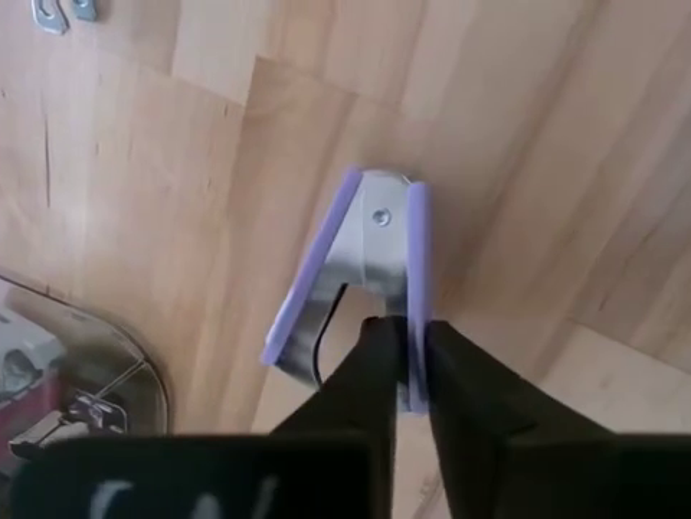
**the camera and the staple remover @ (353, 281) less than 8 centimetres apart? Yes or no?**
no

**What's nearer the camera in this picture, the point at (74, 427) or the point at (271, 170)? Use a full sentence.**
Measured from the camera, the closer of the point at (74, 427) and the point at (271, 170) is the point at (271, 170).

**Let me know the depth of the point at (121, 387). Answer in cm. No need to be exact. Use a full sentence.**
From the lens, the point at (121, 387) is about 16 centimetres away.

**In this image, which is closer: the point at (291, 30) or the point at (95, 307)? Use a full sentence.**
Comparing the point at (291, 30) and the point at (95, 307), the smaller distance from the camera belongs to the point at (291, 30).

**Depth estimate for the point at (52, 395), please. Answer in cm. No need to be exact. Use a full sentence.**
The distance from the camera to the point at (52, 395) is 15 centimetres.

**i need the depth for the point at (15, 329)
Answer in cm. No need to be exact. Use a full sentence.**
From the lens, the point at (15, 329) is about 16 centimetres away.

